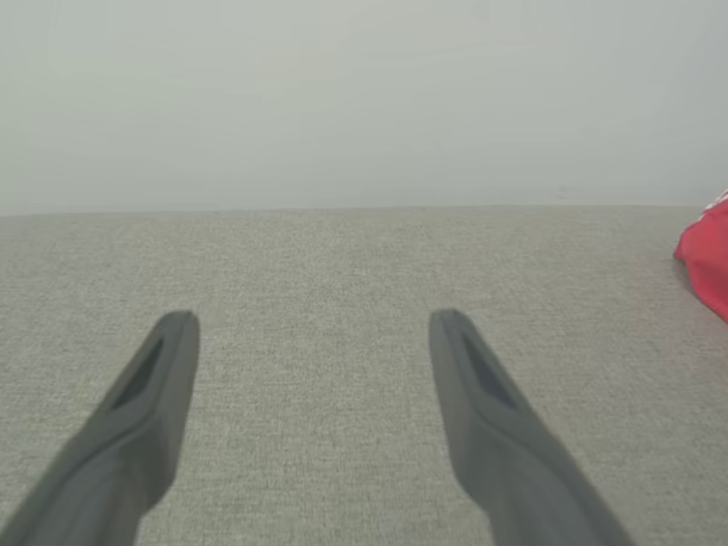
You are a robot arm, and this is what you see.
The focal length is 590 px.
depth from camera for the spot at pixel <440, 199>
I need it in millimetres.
Roughly 625 millimetres from the viewpoint.

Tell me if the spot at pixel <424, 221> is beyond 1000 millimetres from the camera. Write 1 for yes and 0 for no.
0

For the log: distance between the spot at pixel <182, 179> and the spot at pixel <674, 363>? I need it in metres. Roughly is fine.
About 0.48 metres, straight-line.

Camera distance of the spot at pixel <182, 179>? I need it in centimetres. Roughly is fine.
59 centimetres or so.

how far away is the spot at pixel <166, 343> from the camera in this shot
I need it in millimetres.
The depth is 92 millimetres.

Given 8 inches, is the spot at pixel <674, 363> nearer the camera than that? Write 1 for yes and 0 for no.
0

